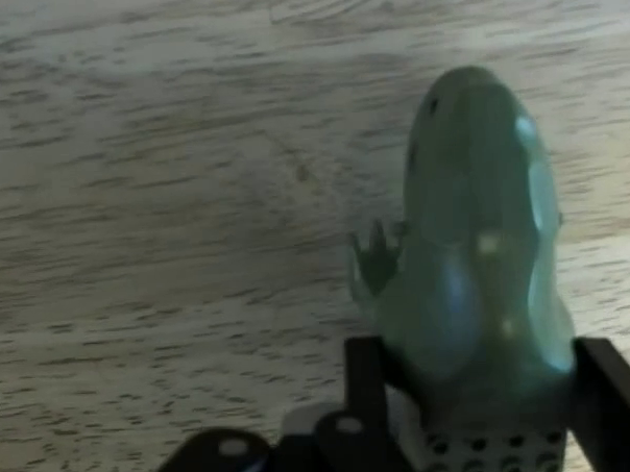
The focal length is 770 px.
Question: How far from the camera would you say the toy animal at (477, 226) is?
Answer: 0.141 meters

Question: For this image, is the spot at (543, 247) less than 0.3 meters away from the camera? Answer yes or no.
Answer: yes

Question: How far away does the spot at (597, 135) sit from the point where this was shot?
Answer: 0.189 meters

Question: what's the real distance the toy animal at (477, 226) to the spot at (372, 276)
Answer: 0.042 meters

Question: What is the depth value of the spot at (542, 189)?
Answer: 0.143 meters

